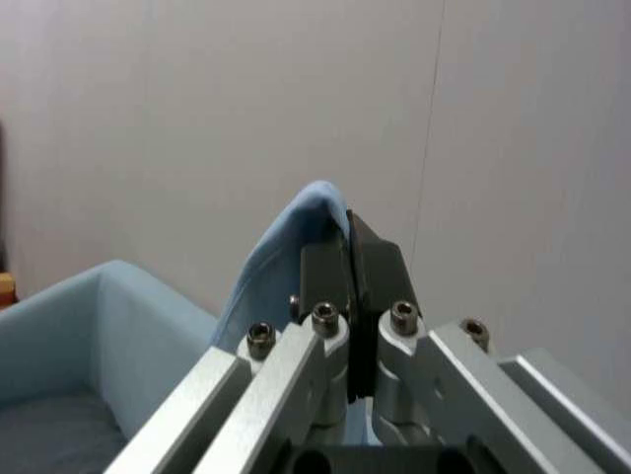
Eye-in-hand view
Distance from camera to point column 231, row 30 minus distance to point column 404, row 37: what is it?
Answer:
0.337 meters
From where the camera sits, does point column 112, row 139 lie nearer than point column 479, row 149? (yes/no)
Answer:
no
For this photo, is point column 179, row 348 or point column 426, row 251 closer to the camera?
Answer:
point column 426, row 251
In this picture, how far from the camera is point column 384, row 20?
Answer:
0.685 meters
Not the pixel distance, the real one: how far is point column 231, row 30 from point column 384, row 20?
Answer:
0.528 meters
